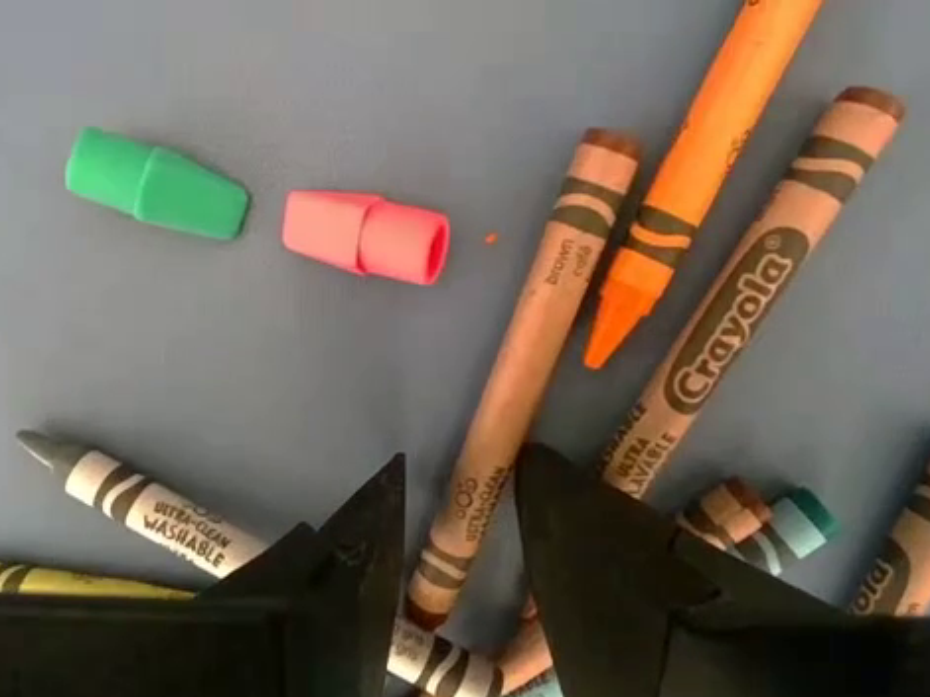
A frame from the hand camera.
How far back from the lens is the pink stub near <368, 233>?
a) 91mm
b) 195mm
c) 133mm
a) 91mm
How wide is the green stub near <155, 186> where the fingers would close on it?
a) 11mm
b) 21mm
a) 11mm
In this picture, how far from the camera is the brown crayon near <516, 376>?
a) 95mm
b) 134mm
a) 95mm
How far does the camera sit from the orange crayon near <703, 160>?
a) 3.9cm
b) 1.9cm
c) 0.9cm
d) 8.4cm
d) 8.4cm
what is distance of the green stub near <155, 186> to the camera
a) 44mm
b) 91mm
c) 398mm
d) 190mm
b) 91mm
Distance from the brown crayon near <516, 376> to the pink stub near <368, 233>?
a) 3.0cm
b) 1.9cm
a) 3.0cm
